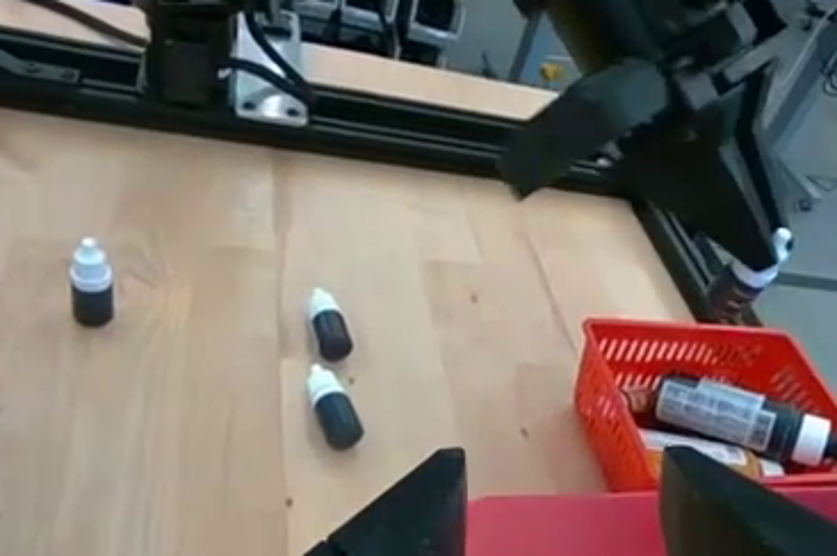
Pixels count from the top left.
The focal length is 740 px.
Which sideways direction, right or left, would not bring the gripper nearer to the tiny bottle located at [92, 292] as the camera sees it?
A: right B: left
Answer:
A: right
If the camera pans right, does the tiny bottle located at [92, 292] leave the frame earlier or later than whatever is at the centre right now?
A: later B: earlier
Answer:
B: earlier
